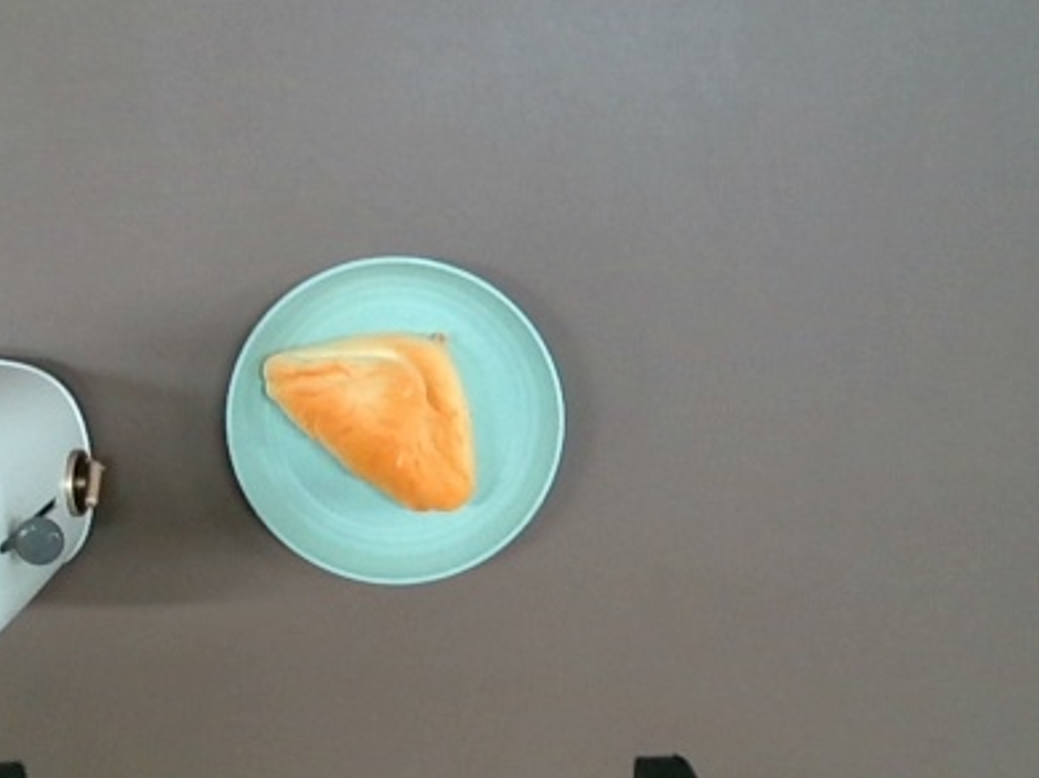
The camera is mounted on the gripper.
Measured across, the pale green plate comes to 20.0 centimeters.
